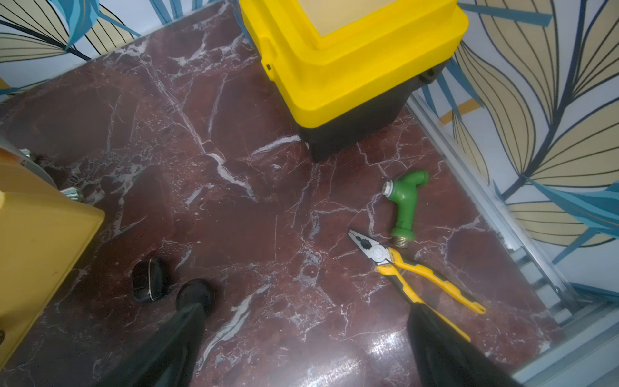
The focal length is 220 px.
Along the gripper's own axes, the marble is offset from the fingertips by 10 inches to the left, 0 inches up and 12 inches forward.
